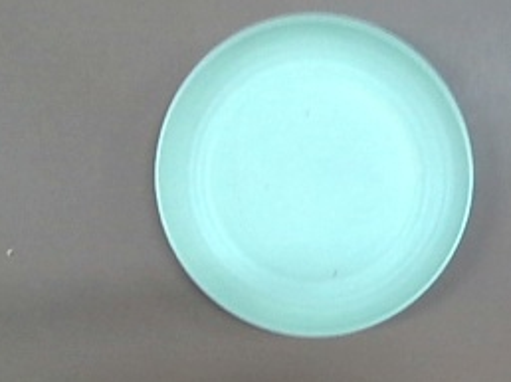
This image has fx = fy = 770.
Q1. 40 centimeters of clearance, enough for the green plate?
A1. yes

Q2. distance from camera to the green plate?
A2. 56.1 centimeters

